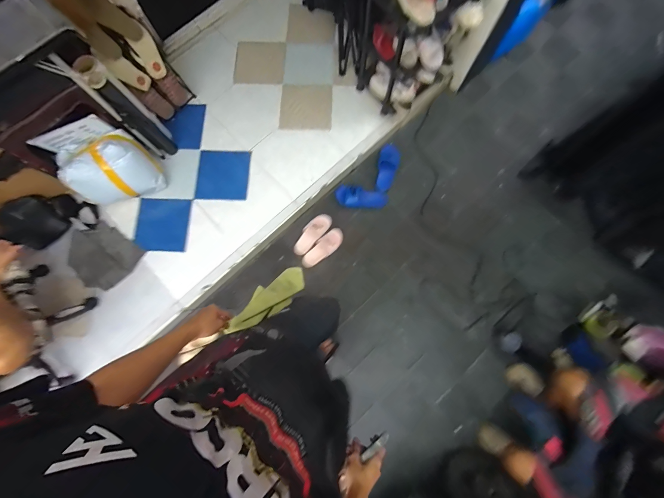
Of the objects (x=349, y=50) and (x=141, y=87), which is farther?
(x=349, y=50)

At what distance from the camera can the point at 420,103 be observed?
1744mm

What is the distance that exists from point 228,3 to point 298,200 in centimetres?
144.4

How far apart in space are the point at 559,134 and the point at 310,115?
5.031ft

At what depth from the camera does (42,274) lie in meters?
1.449

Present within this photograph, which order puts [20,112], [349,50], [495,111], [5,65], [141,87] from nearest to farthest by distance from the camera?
1. [5,65]
2. [20,112]
3. [141,87]
4. [349,50]
5. [495,111]

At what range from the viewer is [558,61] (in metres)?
1.929

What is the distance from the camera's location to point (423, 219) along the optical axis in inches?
65.35

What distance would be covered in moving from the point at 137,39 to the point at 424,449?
7.675 feet

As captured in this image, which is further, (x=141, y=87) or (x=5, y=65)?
(x=141, y=87)

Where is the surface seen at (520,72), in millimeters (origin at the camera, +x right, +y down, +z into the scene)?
(1323, -1239, 1960)

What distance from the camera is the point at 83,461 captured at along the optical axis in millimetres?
197

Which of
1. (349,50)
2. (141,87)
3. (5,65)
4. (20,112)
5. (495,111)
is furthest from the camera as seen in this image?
(495,111)

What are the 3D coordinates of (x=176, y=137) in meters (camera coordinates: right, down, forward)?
(-0.951, -0.683, 1.712)

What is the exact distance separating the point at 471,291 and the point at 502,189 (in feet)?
2.166

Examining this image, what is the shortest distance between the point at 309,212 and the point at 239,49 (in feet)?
3.712

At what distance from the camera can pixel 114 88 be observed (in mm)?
1208

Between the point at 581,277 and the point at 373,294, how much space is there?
43.12 inches

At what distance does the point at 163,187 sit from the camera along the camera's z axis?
1538 mm

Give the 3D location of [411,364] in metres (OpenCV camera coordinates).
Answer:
(0.409, 0.599, 1.446)

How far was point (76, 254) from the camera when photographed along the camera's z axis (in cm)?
150.5

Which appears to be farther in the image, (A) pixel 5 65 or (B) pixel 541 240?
(B) pixel 541 240

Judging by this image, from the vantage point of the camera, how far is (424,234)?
156.6 cm
